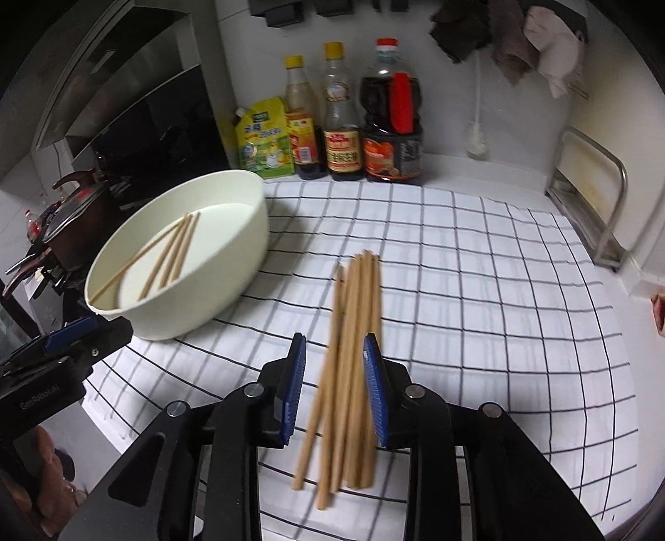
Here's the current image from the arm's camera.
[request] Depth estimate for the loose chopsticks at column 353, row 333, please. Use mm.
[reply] The camera is 227 mm from the loose chopsticks at column 353, row 333.
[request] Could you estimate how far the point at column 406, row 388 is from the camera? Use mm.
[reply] 79 mm or so.
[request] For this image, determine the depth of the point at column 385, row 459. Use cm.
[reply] Depth: 15.3 cm.
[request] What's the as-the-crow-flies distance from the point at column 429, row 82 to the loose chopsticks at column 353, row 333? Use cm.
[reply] roughly 43.6 cm
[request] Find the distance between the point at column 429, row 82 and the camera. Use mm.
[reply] It's roughly 321 mm from the lens.
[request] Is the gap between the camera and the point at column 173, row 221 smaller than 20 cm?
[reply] No.
